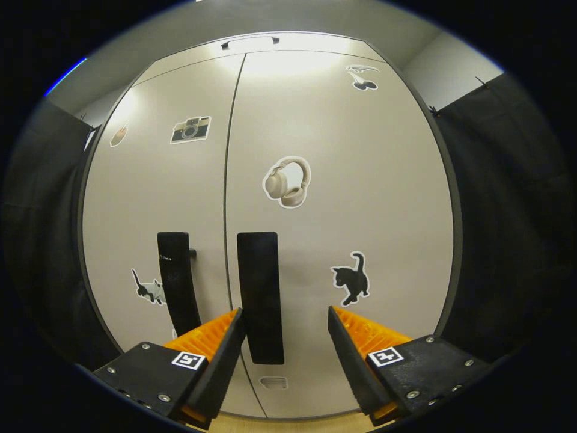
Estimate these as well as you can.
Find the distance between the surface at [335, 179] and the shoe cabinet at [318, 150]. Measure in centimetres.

4.0 cm

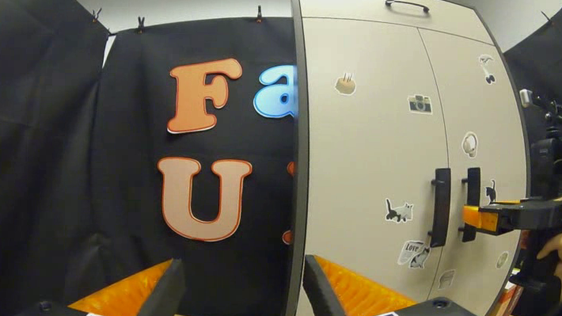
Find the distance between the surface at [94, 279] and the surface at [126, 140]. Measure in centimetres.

54.2 cm

